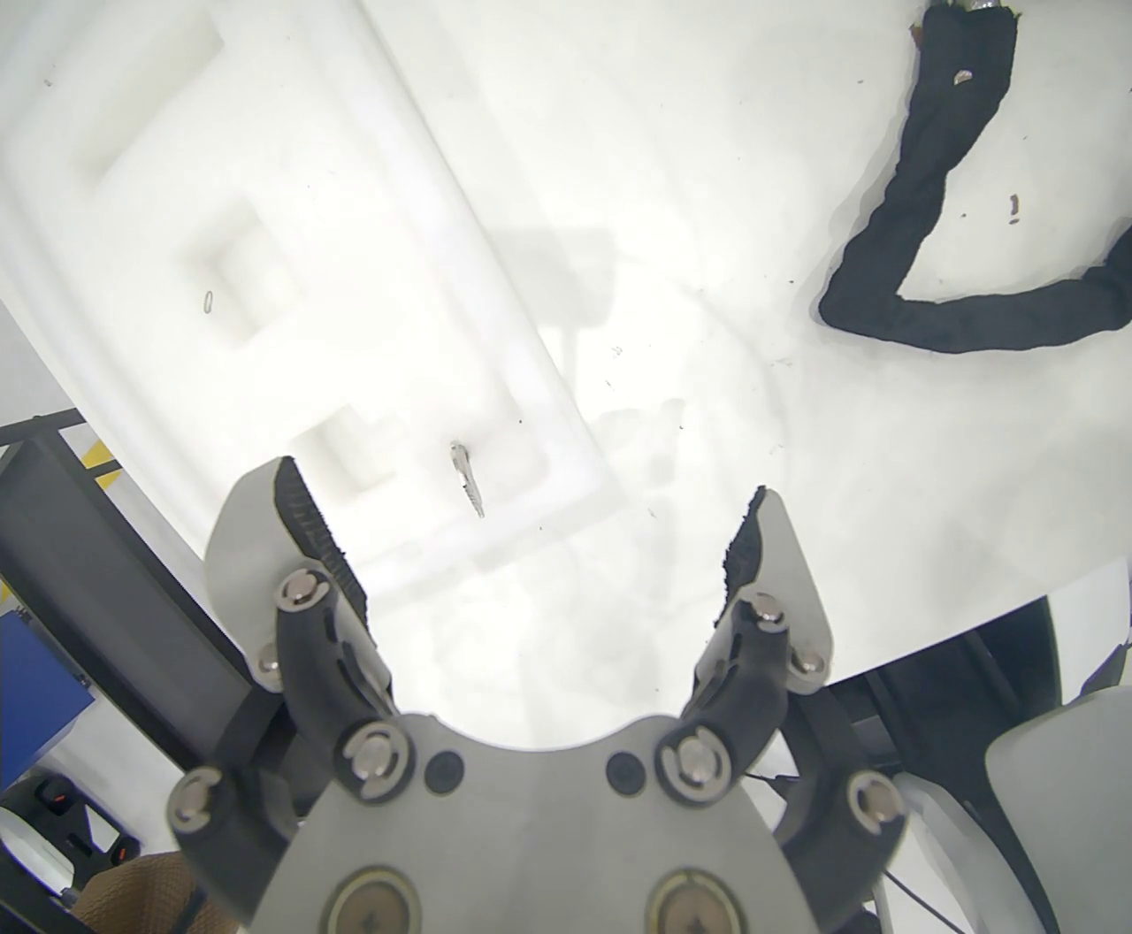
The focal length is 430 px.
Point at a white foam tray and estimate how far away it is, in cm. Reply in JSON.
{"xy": [263, 264], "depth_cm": 17.6}
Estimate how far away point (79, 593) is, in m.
0.625
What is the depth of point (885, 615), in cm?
23.4
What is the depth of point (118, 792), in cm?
172.1
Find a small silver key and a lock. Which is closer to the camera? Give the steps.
Small silver key: pixel (470, 483), depth ≈ 19.0 cm
Lock: pixel (875, 281), depth ≈ 16.0 cm
Compare the depths: 16.0 < 19.0
Closer: lock
